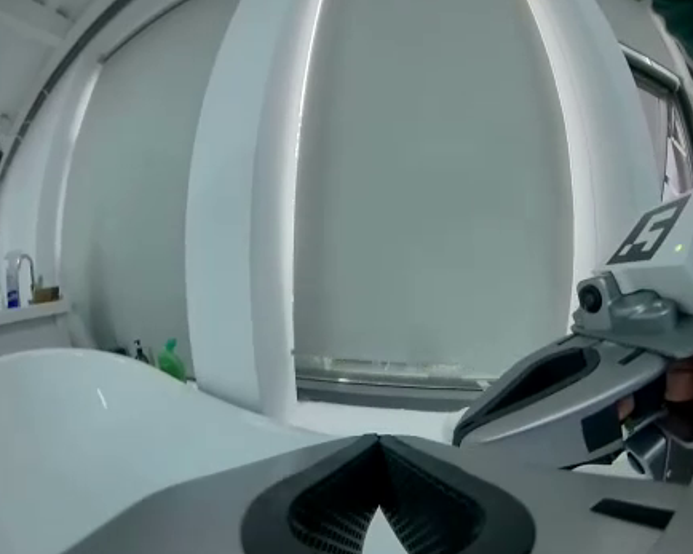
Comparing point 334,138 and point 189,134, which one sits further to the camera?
point 189,134

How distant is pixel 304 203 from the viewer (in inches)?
25.91

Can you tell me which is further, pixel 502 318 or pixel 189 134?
pixel 189 134

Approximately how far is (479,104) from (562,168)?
26.9 centimetres

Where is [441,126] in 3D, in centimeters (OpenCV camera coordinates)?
(22.8, -39.1, 55.2)

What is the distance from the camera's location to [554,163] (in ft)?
1.551

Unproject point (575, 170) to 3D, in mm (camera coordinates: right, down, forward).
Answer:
(571, -307, 453)

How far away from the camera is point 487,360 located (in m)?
0.525

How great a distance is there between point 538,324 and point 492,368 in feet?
0.549

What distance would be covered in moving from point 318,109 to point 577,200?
28.71 inches

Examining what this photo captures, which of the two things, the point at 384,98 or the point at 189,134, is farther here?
the point at 189,134

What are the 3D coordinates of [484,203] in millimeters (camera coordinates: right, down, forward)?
(328, -190, 530)

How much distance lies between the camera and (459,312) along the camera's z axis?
0.547 metres

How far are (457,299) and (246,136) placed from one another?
626 mm

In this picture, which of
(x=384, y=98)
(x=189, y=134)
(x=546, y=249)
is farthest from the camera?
(x=189, y=134)

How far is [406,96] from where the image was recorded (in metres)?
0.573

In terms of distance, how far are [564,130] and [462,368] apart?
2.308ft

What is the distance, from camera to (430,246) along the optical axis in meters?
0.568

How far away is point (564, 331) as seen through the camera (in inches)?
18.69

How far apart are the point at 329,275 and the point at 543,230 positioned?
562 millimetres

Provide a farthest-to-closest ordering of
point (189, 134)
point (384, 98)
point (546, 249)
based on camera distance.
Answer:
point (189, 134) → point (384, 98) → point (546, 249)

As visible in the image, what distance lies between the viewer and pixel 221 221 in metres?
0.532

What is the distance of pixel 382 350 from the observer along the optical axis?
1.955 ft
